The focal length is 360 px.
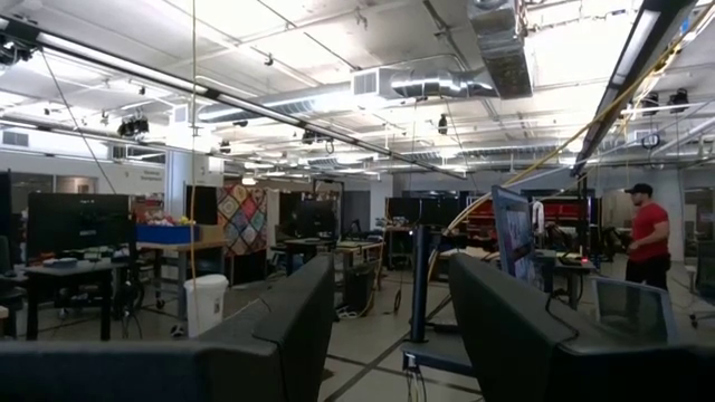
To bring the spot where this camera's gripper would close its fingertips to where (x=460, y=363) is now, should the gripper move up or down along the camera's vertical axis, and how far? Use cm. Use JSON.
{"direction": "down", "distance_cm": 46.7}

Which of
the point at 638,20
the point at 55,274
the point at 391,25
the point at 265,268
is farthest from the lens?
the point at 265,268

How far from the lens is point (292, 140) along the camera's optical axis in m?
5.814

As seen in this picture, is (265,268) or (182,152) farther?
(265,268)

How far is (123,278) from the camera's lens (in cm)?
334.1

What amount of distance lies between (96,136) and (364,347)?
464.8cm

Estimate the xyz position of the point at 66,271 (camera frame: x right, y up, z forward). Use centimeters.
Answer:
(-214.1, -49.1, 260.4)

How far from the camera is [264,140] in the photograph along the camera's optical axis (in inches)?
228.94

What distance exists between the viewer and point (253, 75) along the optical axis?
4.270m

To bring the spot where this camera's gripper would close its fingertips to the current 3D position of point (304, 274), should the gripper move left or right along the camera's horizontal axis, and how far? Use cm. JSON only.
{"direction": "left", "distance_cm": 2.4}

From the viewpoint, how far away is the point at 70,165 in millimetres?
4852

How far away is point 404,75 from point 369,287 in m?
2.842

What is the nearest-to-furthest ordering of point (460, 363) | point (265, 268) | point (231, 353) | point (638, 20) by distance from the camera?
point (231, 353)
point (460, 363)
point (638, 20)
point (265, 268)

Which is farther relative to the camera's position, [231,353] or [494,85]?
[494,85]

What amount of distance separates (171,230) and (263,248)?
108.24 inches

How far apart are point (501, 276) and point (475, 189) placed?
607.2cm

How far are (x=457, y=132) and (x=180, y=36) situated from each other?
13.370 feet

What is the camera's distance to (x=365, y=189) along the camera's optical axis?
19.496 feet

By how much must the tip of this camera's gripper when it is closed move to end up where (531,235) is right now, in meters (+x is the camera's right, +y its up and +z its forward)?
(0.696, -0.108, 1.383)

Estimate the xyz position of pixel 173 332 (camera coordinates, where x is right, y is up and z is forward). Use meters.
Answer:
(-2.022, -1.382, 3.885)

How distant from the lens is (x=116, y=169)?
16.612 feet

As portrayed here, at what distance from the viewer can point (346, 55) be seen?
12.717 ft

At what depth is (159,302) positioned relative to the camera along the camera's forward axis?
4735 millimetres

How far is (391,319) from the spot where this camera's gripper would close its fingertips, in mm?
4803

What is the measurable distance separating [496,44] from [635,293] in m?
2.035

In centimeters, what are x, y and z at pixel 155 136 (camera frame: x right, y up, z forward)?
(-308.6, 102.0, 541.5)
